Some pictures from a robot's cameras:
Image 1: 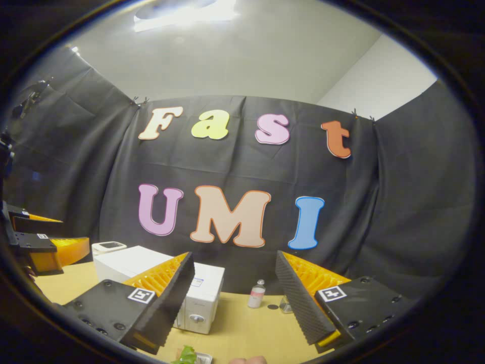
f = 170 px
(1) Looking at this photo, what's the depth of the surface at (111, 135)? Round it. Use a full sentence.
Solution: From where the picture was taken, the surface at (111, 135) is about 0.85 m away.
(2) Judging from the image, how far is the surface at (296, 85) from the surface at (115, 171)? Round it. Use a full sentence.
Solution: The surface at (296, 85) and the surface at (115, 171) sit about 2.42 m from each other.
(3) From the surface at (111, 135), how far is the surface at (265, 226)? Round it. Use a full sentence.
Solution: The actual distance between the surface at (111, 135) and the surface at (265, 226) is close to 1.26 m.
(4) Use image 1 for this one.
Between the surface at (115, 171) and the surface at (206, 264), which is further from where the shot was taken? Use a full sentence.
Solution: Of the two, the surface at (206, 264) and the surface at (115, 171), the farther is the surface at (115, 171).
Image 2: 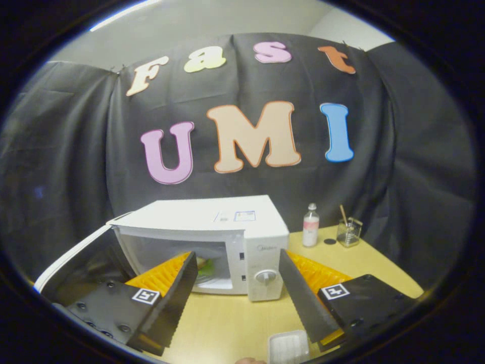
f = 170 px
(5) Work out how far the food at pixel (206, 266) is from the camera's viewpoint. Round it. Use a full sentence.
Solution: The food at pixel (206, 266) sits 0.41 m from the camera.
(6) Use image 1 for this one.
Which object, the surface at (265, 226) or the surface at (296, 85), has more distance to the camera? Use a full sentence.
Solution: Seen from the camera, of the surface at (265, 226) and the surface at (296, 85) the further one is the surface at (296, 85).
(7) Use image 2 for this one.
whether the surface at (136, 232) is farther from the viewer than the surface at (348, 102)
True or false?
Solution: False
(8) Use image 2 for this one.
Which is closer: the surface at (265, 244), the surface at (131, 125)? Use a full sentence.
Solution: From the camera's viewpoint, the closer of the surface at (265, 244) and the surface at (131, 125) is the surface at (265, 244).
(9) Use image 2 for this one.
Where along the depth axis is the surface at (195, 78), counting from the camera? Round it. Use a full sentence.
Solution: Looking through the camera, the surface at (195, 78) is about 0.63 m away.
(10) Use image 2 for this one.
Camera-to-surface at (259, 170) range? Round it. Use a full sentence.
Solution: Along the camera's viewing axis, the surface at (259, 170) is 0.66 m out.
